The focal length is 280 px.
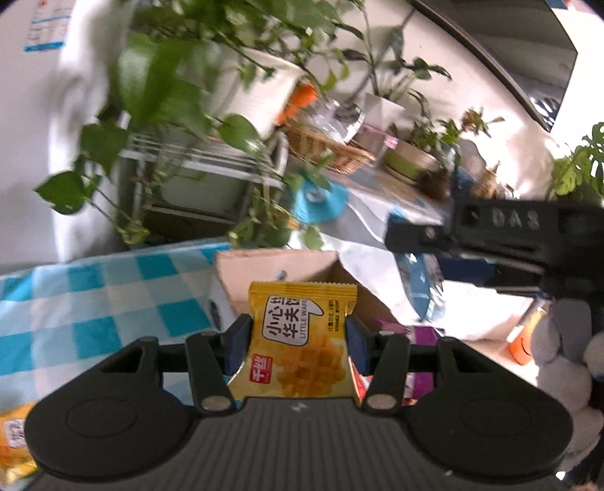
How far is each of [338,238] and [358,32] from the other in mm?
514

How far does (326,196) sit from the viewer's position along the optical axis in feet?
1.558

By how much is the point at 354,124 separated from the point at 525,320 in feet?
3.730

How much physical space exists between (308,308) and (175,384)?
7.21 inches

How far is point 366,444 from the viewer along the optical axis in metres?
0.046

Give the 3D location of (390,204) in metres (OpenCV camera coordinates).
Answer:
(0.176, -0.094, 0.512)

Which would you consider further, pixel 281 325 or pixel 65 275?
pixel 65 275

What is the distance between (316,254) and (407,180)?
504 mm

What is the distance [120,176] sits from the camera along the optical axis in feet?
1.646

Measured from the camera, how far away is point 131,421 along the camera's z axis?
0.154 ft

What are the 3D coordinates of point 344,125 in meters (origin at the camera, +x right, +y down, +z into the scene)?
(0.103, -0.288, 0.578)

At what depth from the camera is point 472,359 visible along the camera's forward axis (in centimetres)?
7.7

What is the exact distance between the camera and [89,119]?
0.278 metres

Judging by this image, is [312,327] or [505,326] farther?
[505,326]

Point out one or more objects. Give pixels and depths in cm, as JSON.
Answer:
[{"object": "blue checked cloth", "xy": [94, 302], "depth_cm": 27.4}, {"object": "open cardboard box", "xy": [279, 270], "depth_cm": 35.8}, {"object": "yellow wafer packet", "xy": [302, 340], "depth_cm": 12.6}]

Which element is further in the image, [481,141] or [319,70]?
[481,141]

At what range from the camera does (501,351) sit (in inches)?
37.42

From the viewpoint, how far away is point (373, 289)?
643 mm
